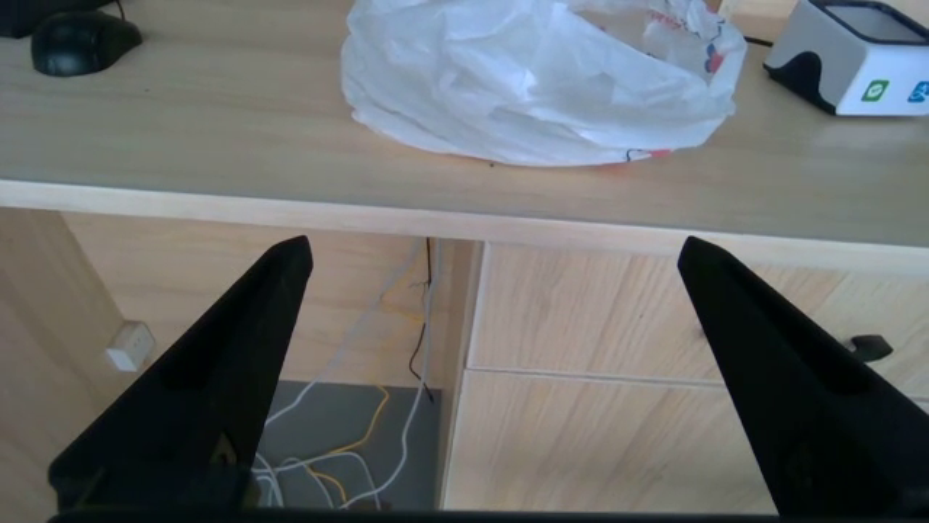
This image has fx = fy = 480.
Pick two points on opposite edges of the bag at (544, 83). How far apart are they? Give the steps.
True span ≈ 26.8 cm
Endpoints: (341, 83), (736, 83)
Span in the image = 736 - 341 = 395 px
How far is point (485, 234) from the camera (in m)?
0.277
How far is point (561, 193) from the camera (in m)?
0.292
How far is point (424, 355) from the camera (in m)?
1.095
